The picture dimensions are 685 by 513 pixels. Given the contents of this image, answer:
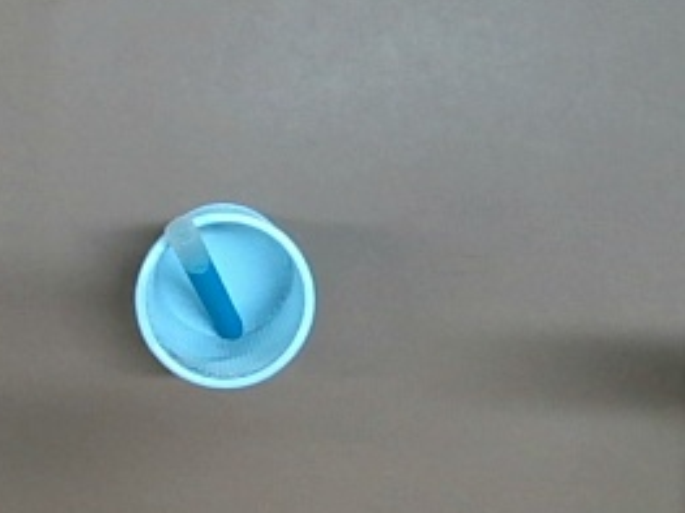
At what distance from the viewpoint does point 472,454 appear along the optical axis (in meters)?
0.629

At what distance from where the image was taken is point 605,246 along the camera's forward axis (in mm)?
624

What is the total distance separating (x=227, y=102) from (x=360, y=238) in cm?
11.2

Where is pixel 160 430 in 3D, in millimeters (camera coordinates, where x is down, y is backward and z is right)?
(105, -602, -110)

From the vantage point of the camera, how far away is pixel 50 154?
22.61 inches

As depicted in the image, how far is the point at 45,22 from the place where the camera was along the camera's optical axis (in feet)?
1.853

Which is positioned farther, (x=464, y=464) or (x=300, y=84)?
(x=464, y=464)

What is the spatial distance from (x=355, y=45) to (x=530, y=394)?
0.233 m

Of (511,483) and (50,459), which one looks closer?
(50,459)

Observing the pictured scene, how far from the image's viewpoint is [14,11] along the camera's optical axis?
56.2 cm

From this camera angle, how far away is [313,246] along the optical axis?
60.1 cm

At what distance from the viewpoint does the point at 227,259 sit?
583mm

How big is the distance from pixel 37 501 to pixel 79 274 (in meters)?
0.142

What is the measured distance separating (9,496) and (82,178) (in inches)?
7.84

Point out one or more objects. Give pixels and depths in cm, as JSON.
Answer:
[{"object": "cup", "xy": [272, 347], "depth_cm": 53.3}, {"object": "marker", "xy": [212, 287], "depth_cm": 56.7}]

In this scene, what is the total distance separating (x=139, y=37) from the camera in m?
0.573

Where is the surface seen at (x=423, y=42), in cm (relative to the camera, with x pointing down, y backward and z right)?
(-12.4, -59.6, 4.5)
